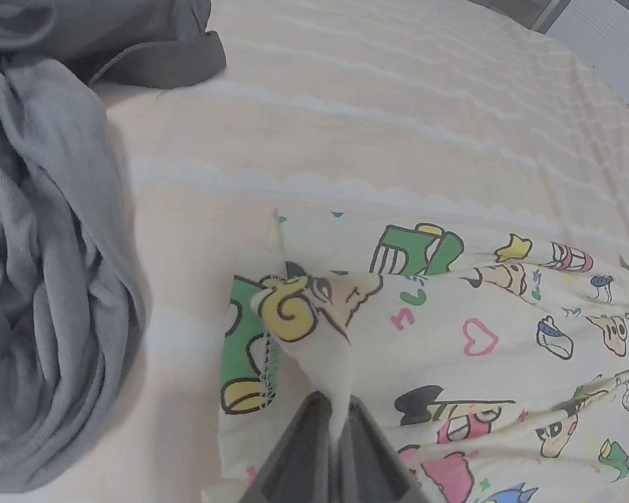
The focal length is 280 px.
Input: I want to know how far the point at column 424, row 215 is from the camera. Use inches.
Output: 6.2 inches
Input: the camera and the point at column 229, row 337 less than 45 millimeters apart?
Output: No
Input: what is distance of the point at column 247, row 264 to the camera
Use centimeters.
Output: 9.7 centimeters
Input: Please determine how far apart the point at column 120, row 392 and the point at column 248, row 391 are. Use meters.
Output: 0.050 meters
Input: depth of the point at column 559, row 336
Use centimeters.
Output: 12.1 centimeters
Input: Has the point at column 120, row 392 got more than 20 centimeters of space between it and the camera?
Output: No
